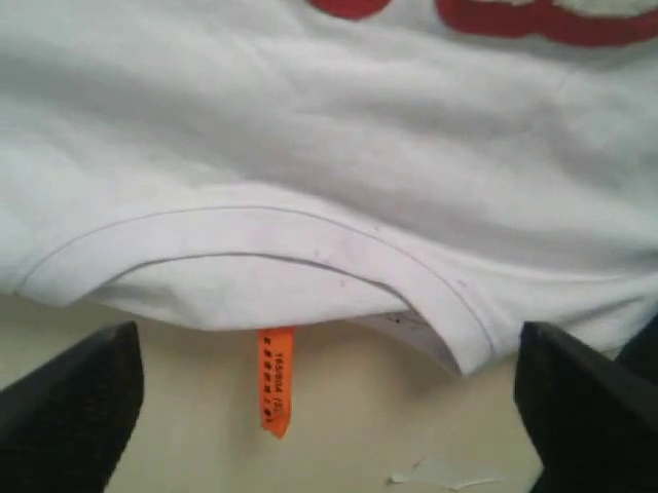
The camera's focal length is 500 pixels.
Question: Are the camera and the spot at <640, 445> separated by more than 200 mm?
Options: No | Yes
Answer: No

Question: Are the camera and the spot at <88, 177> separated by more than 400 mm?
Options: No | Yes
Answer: No

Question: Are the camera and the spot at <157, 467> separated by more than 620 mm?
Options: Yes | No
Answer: No

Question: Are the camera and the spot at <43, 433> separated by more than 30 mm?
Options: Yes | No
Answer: Yes

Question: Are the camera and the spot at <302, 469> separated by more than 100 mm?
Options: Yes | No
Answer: Yes

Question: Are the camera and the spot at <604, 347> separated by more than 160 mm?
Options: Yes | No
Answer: Yes

